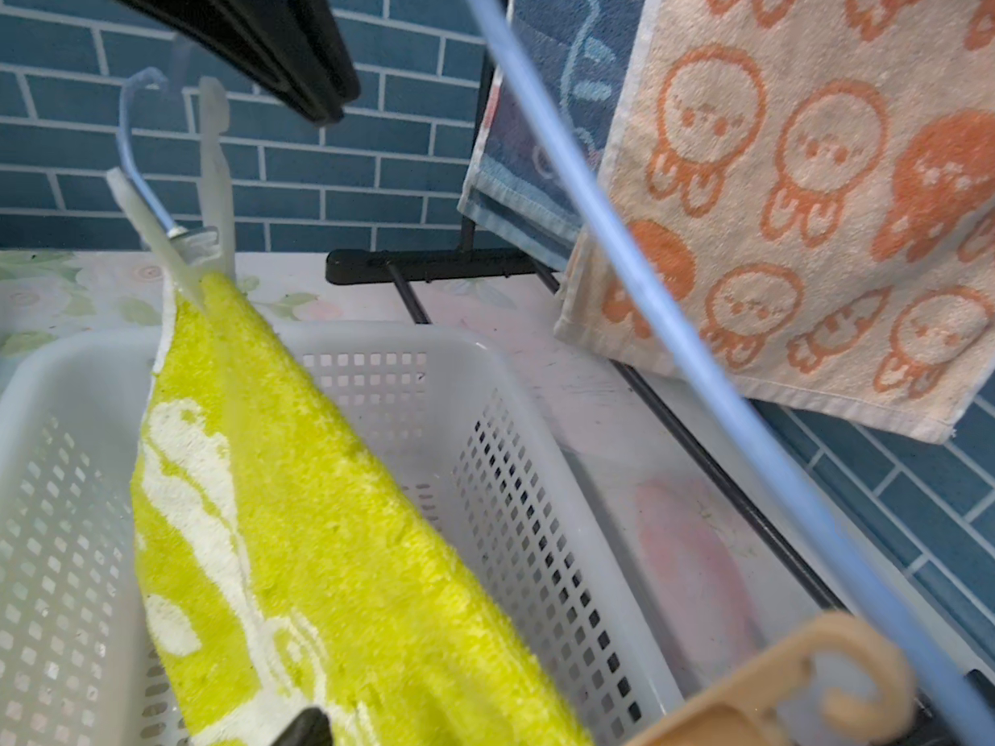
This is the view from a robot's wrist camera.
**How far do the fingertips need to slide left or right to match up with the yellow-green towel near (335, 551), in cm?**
My estimate is 5.1 cm left.

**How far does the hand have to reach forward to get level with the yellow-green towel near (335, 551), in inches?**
That'd be 2.3 in.

